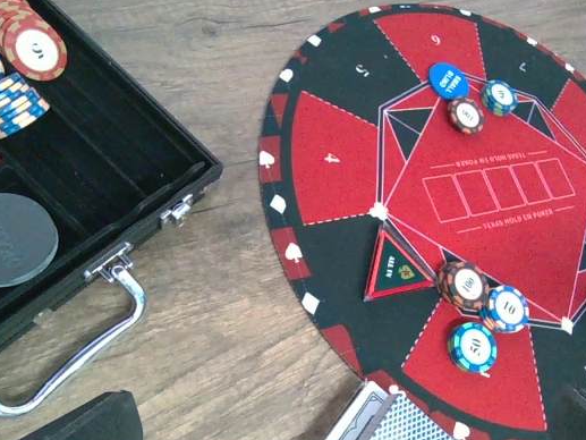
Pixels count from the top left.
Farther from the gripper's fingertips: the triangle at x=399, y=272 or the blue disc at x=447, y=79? The blue disc.
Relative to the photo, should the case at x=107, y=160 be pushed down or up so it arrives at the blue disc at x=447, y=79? Up.
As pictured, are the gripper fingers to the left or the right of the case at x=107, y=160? Right.
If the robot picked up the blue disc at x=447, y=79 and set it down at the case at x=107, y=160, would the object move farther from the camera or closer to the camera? Closer.
